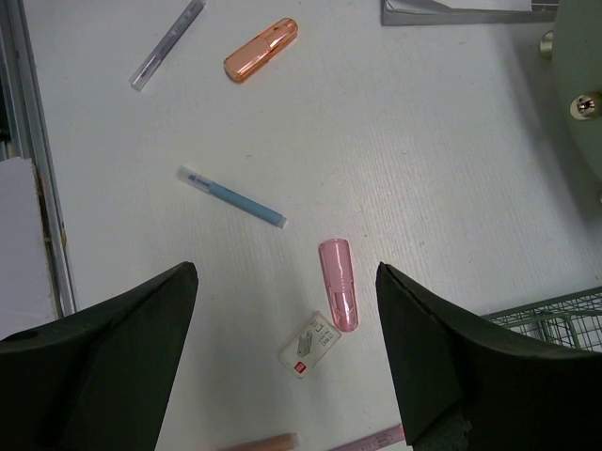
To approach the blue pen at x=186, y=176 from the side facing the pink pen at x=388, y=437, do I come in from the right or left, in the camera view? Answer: Right.
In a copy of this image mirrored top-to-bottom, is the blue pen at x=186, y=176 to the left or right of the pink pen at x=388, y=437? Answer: Left.
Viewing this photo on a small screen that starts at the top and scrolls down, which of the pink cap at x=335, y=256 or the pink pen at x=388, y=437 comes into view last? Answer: The pink pen.
